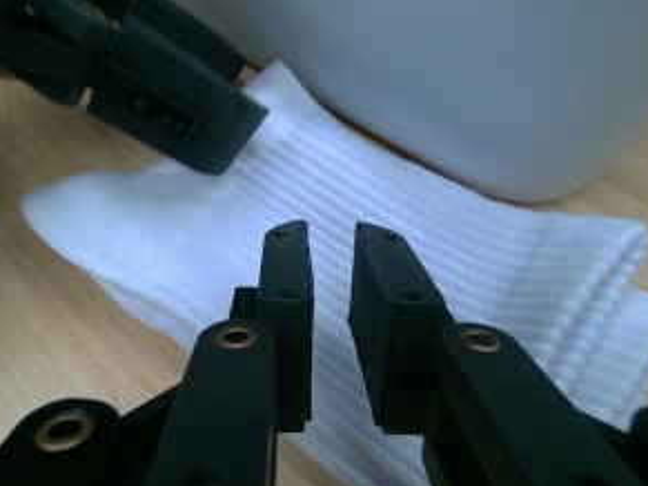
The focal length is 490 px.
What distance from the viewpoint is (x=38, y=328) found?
0.139m

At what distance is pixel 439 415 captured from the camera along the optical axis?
0.240 feet

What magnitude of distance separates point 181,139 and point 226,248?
33 mm

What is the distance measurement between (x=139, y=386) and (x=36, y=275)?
53 mm

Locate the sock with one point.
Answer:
(444, 273)

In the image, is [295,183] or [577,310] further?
[295,183]

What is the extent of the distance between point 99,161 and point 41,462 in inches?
5.64

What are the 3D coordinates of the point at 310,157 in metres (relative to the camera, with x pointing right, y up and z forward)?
(-0.005, 0.028, 0.157)

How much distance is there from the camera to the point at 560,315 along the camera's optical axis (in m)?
0.115

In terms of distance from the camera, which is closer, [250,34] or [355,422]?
[355,422]

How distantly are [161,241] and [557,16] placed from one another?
0.110 m

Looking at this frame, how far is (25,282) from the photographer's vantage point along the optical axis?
14.7cm

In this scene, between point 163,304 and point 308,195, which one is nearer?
point 163,304

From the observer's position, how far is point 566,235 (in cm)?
13.4

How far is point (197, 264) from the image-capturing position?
0.435 ft

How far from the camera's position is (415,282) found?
0.082 metres

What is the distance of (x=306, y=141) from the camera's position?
0.161m

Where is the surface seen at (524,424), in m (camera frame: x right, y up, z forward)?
(0.023, -0.021, 0.056)
